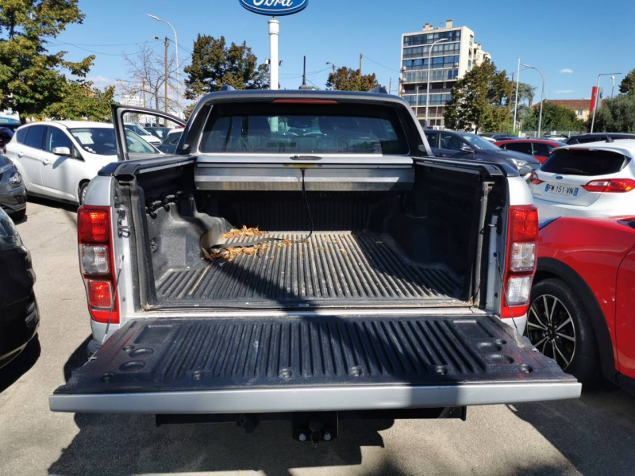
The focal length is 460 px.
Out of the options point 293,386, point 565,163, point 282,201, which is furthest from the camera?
point 565,163

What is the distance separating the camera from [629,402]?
132 inches

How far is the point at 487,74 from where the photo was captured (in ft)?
126

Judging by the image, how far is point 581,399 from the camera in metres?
3.36

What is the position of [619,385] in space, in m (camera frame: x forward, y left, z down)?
(2.90, -1.91, 0.93)

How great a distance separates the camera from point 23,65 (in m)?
16.6

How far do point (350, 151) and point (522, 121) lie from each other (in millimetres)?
81503

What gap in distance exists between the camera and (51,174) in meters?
9.65

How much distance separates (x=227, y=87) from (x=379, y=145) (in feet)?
4.61

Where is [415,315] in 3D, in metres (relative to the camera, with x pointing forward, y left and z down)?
(2.58, -0.55, 0.43)

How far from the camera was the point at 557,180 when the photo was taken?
282 inches

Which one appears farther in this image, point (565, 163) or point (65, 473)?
point (565, 163)

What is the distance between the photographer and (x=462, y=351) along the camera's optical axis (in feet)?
7.25

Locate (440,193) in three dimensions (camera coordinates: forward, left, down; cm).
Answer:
(339, -91, -32)

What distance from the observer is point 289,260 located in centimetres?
370

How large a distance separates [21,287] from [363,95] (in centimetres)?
288

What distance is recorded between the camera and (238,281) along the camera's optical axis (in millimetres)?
3217

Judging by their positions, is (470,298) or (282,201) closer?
(470,298)

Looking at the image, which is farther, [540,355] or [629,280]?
[629,280]

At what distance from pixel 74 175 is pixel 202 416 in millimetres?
8521

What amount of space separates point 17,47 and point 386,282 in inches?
702

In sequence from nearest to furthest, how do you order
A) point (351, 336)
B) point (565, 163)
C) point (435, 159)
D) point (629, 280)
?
point (351, 336)
point (629, 280)
point (435, 159)
point (565, 163)

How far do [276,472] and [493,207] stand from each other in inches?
75.8
